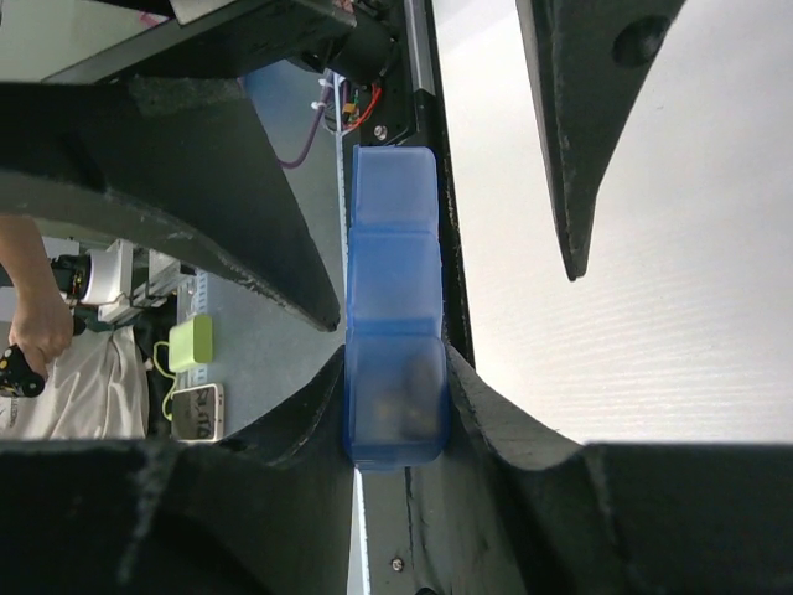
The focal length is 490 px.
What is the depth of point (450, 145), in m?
0.428
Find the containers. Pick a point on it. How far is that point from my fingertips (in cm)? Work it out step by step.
Where the fingertips would meet: pixel (398, 355), depth ≈ 14.9 cm
Containers: pixel (394, 310), depth ≈ 11.5 cm
Forward = object depth - fingertip depth = 11.5 - 14.9 = -3.4 cm
Right of the fingertips ≈ -0.1 cm
Down from the fingertips ≈ -1.4 cm
Straight-line distance = sqrt(forward^2 + right^2 + down^2) = sqrt((-3.4)^2 + (-0.1)^2 + (-1.4)^2) = 3.7 cm
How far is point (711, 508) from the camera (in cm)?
3.1
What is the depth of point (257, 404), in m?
0.612
